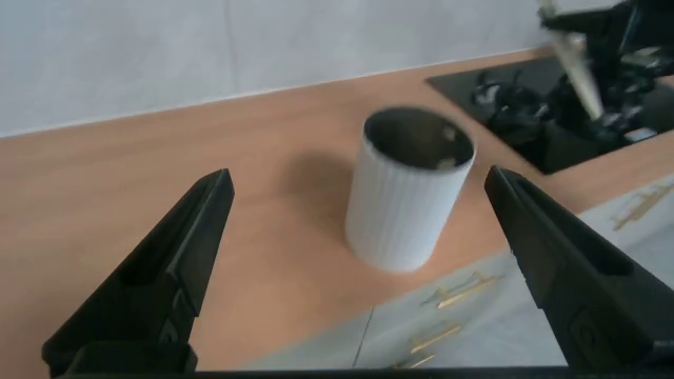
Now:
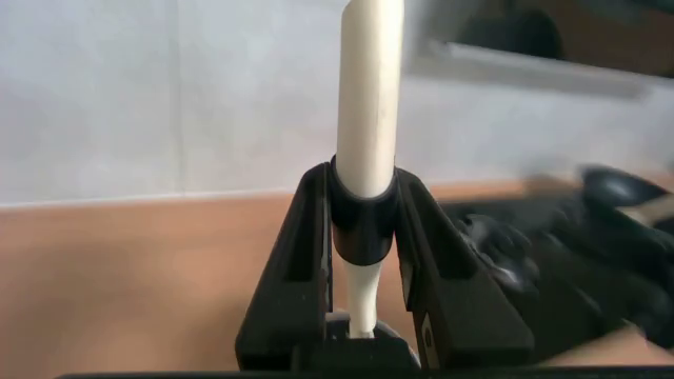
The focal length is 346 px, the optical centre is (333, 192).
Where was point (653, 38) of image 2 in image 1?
out of view
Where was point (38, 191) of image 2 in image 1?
[137, 99]
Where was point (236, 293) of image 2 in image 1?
[313, 144]
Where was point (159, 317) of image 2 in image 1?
[263, 165]
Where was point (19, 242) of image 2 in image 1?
[141, 135]
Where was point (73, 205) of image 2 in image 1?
[164, 108]
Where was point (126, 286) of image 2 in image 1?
[231, 151]
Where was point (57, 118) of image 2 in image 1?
[141, 26]
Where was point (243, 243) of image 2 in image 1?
[305, 114]
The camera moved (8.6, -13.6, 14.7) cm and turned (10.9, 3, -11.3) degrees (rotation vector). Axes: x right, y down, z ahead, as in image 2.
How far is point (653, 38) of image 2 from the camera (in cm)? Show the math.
Same point in image 1: out of view, so can't triangulate
Depth ≈ 72.6 cm
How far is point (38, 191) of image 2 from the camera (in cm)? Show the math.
Same point in image 1: (137, 99)
Lens distortion: small
With the camera's turn undone = (137, 99) rotated by (-10.9, -3, 11.3) degrees = (137, 127)
Shift in x = 137 - 38 = 99 px
Pixels from centre = 137 - 333 = -196 px
Depth = (focal length * move right - pixels from centre * move ahead) / shift = (346 * 8.6 - (-196) * 14.7) / 99 = (2975.6 - (-2881.2)) / 99 = 5856.8 / 99 = 59.2 cm
